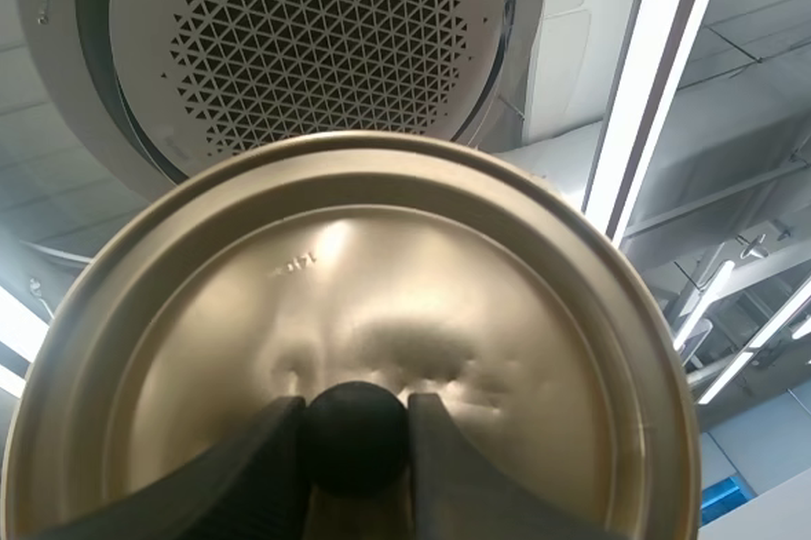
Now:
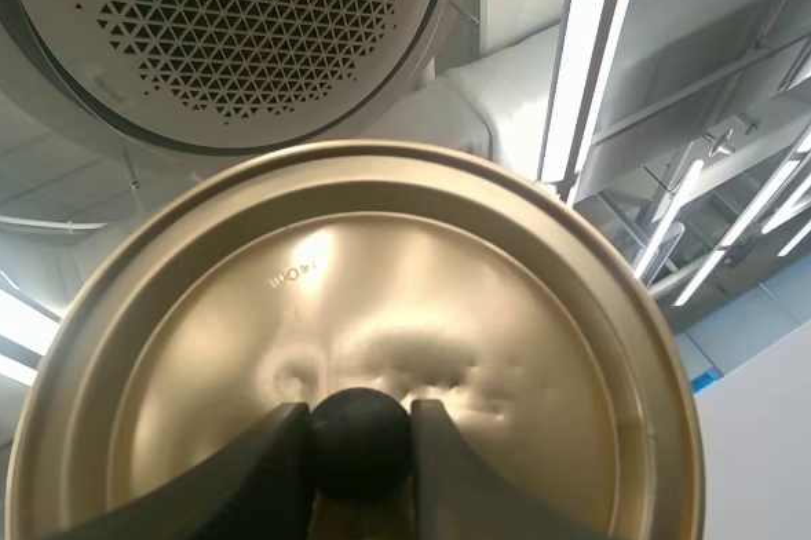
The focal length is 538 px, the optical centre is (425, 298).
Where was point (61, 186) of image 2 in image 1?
[111, 226]
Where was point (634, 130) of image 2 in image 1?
[666, 226]
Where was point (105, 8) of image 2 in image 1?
[186, 79]
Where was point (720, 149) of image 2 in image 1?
[752, 252]
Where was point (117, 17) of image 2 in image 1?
[196, 87]
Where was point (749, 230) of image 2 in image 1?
[779, 334]
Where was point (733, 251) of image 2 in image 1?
[761, 353]
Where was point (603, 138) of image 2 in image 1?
[636, 231]
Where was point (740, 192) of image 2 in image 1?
[771, 295]
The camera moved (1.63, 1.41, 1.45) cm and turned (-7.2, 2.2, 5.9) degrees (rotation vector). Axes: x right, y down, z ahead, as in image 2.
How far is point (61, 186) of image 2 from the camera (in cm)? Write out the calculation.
Match in image 1: (111, 226)
Lens distortion: small
With the camera's turn undone = (111, 226) rotated by (7.2, -2.2, -5.9) degrees = (66, 189)
Parallax in x = 66 - 61 = 5 px, too small to triangulate
Estimated depth ≈ 240.7 cm
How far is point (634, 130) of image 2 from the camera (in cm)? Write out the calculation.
Match in image 1: (666, 226)
Lens distortion: small
With the camera's turn undone = (666, 226) rotated by (7.2, -2.2, -5.9) degrees = (636, 134)
Parallax in y = 134 - 130 = 4 px, too small to triangulate
Estimated depth ≈ 222.8 cm
